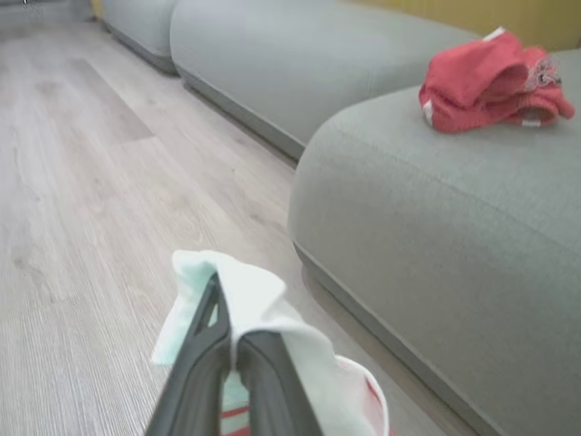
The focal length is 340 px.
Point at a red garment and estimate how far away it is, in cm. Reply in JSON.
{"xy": [491, 84], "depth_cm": 38.9}
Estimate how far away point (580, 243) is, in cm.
31.0
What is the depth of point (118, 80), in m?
1.74
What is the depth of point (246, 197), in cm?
96.3
